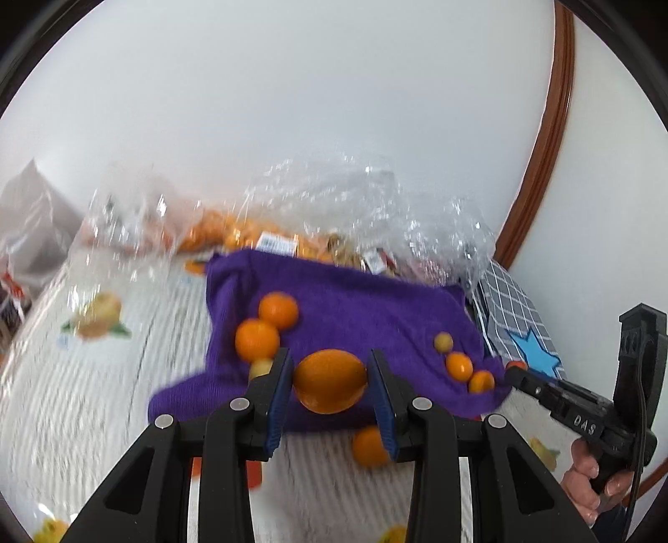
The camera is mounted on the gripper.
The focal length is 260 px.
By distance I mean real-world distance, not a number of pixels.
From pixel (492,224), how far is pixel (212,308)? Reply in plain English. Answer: My estimate is 28.5 inches.
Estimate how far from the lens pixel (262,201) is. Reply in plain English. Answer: 14.8 inches or so.
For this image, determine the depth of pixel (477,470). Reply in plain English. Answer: Estimated at 2.2 inches.
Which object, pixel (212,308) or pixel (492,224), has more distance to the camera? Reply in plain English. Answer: That would be pixel (492,224).
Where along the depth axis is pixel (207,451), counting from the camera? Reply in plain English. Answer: Close to 2.1 inches.
